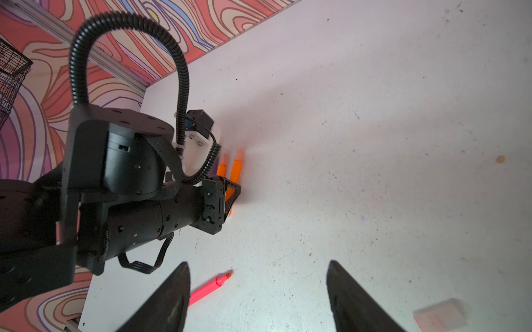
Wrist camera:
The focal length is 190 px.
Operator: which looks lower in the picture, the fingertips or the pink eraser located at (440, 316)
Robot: The pink eraser located at (440, 316).
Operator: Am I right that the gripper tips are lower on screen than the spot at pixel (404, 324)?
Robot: No.
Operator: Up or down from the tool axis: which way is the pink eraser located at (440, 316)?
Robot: Down.
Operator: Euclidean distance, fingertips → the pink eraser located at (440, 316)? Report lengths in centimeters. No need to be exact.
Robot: ~21 cm.
